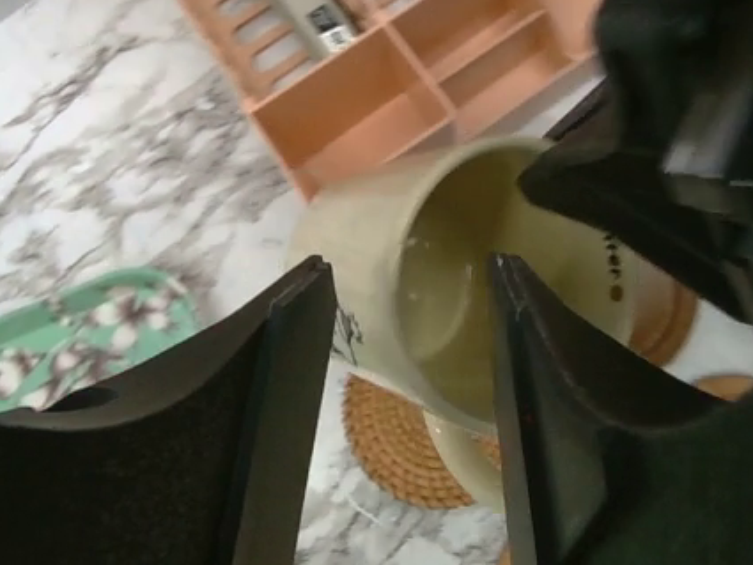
sideways alignment to the tray at pixel x=52, y=349 - 22.1 centimetres left
the tray at pixel x=52, y=349 approach depth from the jaw tips - 10.5 centimetres
gap fingertips the tan cup at pixel x=449, y=218 - 9.4 centimetres
end effector approach offset of the woven coaster at pixel x=387, y=431 - 5.7 centimetres
the woven coaster at pixel x=387, y=431 left or right of hand - left
